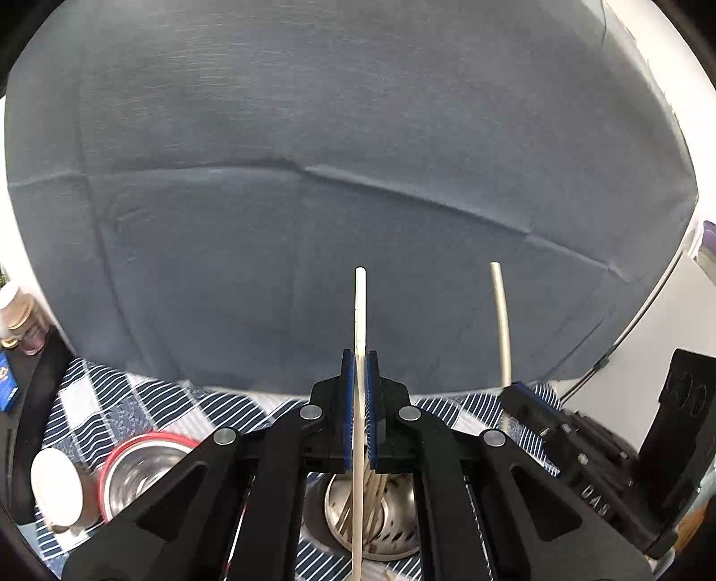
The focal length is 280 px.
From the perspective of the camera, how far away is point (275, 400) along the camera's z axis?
0.36 meters

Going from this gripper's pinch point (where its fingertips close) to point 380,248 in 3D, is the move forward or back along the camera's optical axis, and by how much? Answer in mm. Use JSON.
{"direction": "forward", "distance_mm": 87}

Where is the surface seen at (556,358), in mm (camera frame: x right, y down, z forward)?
(397, 134, 432)

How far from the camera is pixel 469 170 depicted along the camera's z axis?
7.07 inches

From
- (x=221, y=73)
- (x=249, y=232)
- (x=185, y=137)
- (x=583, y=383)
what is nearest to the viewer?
(x=221, y=73)

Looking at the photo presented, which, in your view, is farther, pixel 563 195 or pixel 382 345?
pixel 382 345

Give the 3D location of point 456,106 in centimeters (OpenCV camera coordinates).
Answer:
(6.7, -12.6, 14.7)

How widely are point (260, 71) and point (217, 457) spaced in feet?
0.62

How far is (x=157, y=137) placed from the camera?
0.428 feet

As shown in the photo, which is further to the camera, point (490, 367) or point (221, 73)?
point (490, 367)

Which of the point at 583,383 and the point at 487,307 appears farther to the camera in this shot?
the point at 583,383

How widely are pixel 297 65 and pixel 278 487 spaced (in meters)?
0.20

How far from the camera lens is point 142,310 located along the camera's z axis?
0.752ft

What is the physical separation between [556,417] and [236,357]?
1.025 feet

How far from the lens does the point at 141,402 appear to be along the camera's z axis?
278 millimetres

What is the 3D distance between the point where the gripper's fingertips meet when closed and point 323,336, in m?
0.16

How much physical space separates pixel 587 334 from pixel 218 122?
2.104 feet

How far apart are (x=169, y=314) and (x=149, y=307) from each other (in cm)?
2.6

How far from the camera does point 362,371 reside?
12.5 centimetres

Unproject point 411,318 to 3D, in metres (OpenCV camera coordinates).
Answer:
(0.056, 0.028, 0.280)

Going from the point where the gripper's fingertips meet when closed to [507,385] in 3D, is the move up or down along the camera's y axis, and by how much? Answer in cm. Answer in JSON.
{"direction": "down", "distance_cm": 2.5}

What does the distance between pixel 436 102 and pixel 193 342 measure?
0.33 m

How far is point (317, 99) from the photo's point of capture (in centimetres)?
13.8

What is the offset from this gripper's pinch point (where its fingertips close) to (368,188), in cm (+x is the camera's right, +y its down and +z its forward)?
(0.8, -10.6, 5.2)

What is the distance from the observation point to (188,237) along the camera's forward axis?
0.19 meters

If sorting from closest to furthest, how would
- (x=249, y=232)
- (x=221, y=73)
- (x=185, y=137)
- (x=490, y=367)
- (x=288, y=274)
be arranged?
(x=221, y=73) → (x=185, y=137) → (x=249, y=232) → (x=288, y=274) → (x=490, y=367)

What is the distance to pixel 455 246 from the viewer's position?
225 mm
